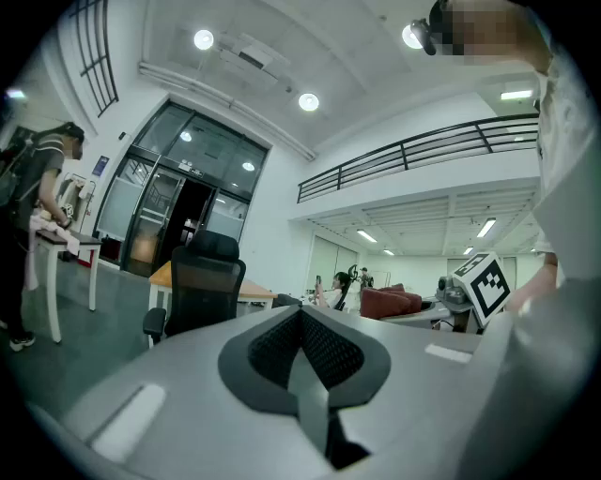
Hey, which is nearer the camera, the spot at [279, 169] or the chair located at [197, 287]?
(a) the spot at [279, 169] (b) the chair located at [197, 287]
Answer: (b) the chair located at [197, 287]
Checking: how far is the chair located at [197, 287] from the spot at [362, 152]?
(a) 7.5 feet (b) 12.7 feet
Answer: (b) 12.7 feet
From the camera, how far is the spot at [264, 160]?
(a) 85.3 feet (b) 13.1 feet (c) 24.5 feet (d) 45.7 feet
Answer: (b) 13.1 feet
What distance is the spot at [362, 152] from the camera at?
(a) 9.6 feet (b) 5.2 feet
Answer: (a) 9.6 feet
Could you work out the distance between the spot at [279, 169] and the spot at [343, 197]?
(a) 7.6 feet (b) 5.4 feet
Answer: (a) 7.6 feet
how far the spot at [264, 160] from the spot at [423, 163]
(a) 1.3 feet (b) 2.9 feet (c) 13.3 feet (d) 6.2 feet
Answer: (c) 13.3 feet
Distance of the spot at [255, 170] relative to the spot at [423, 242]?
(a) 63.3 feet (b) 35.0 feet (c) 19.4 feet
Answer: (c) 19.4 feet
